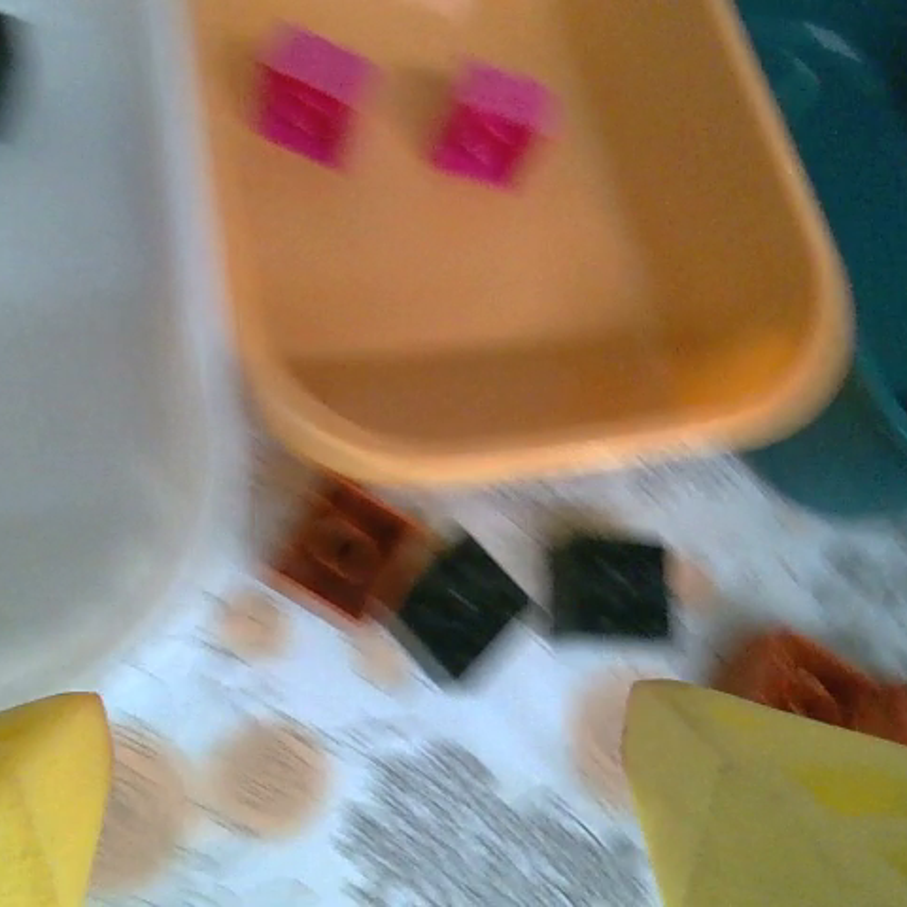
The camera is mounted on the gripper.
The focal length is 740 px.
Prompt: If every pixel's y were replaced by height minus y, which side would the dark teal tray at (856,67) land on, right or left?
Response: right

Prompt: Moving the pink lego at (314,84) away from the photo's centre by pushing: which side is the pusher on, left or right?
Response: right

Prompt: Between saying the pink lego at (314,84) is on the photo's right and saying it is on the photo's left, which is the mistake, the second or the first?
Response: the first

